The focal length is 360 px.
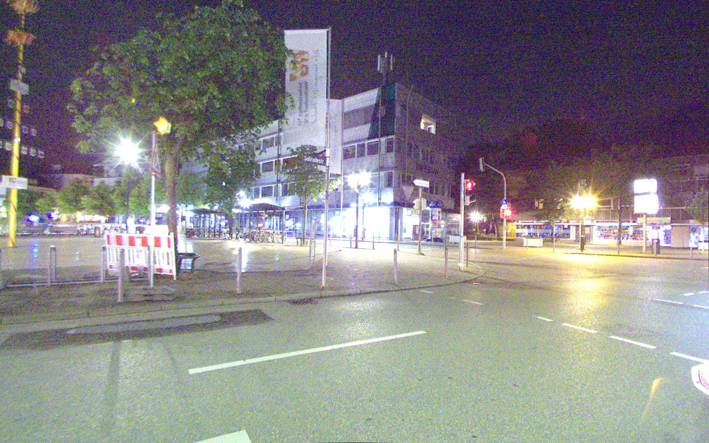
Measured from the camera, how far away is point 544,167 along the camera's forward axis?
51600 mm

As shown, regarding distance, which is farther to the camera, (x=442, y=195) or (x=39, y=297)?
(x=442, y=195)

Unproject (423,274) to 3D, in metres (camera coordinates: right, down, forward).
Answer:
(2.03, 1.46, 11.08)

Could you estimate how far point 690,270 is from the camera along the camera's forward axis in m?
14.2

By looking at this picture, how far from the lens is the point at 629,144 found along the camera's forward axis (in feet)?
126

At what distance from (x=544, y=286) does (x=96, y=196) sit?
70.3 m

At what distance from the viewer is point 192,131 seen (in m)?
9.98

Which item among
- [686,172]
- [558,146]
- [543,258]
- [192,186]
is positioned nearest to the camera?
[543,258]

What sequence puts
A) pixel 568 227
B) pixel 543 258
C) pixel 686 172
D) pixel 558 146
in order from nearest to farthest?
pixel 543 258 → pixel 686 172 → pixel 568 227 → pixel 558 146

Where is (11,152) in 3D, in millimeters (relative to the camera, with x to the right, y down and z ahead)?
(-17425, -3468, 18330)

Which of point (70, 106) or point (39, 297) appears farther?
point (70, 106)

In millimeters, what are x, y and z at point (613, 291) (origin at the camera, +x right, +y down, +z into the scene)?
(6119, 1553, 8691)

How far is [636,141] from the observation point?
1497 inches

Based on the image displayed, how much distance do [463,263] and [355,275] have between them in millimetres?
6115

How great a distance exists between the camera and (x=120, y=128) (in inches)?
326

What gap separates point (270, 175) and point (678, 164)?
51.0 m

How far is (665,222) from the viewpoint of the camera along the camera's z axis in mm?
43455

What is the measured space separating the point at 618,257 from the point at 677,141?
39707 millimetres

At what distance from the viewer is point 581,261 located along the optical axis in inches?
668

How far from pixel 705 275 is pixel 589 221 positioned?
135ft

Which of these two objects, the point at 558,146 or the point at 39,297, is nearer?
the point at 39,297

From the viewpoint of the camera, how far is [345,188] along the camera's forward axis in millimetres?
42509

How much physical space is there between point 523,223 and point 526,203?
3102 mm
